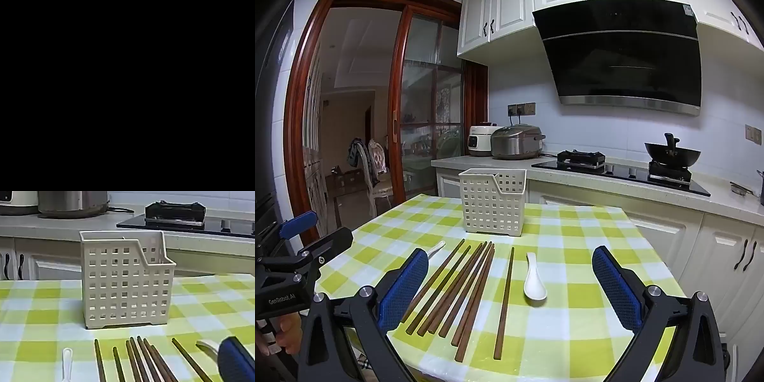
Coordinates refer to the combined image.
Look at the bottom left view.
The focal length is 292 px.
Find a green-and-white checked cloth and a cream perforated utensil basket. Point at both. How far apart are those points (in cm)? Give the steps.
Green-and-white checked cloth: at (5, 322), depth ~ 48.1 cm
Cream perforated utensil basket: at (125, 280), depth ~ 45.0 cm
Gap in the image plane ~ 21.8 cm
Depth gap = 48.1 - 45.0 = 3.1 cm
Distance = sqrt(gap in the image plane**2 + depth gap**2) = sqrt(21.8**2 + 3.1**2) = 22.0 cm
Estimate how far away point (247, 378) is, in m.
0.08
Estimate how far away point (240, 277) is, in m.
0.72
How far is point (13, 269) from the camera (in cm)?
105.5
